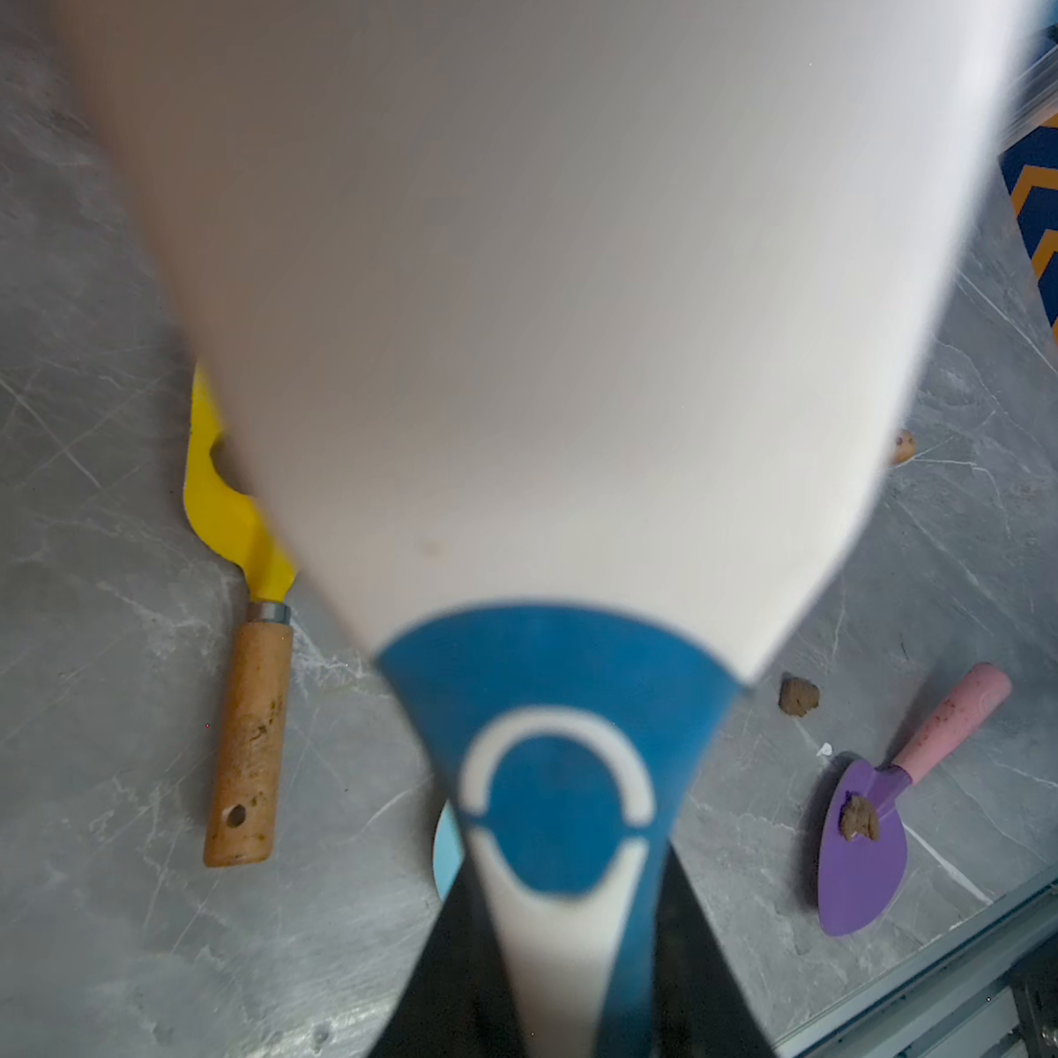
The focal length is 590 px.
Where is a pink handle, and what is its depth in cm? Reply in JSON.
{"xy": [977, 696], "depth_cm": 39.8}
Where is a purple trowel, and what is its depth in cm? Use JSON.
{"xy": [860, 868], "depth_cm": 34.9}
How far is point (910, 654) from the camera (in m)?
0.426
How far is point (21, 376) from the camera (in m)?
0.231
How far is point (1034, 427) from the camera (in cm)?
57.9
